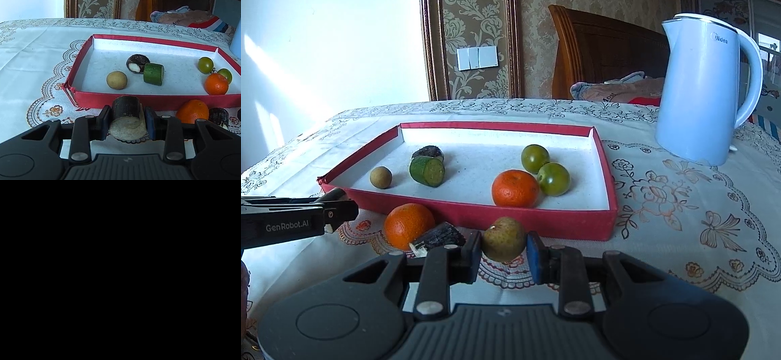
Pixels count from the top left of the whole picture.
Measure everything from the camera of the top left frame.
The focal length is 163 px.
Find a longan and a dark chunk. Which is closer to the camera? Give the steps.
Longan: pixel (116, 80), depth ~ 23.0 cm
Dark chunk: pixel (134, 64), depth ~ 27.5 cm
Depths: 23.0 < 27.5
Closer: longan
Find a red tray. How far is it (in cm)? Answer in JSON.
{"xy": [172, 98], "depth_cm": 19.3}
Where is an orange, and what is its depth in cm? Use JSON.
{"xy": [215, 83], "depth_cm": 23.5}
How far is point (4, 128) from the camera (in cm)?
14.8
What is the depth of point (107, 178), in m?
0.048
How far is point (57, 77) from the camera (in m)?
0.253
